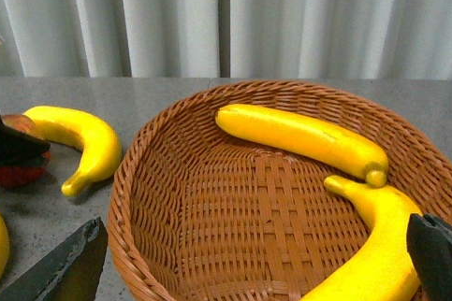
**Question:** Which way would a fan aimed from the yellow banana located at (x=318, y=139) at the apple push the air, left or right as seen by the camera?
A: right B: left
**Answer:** B

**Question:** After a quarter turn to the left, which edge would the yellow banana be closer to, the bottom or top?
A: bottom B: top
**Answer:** B

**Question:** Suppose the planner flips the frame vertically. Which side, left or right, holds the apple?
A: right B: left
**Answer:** B

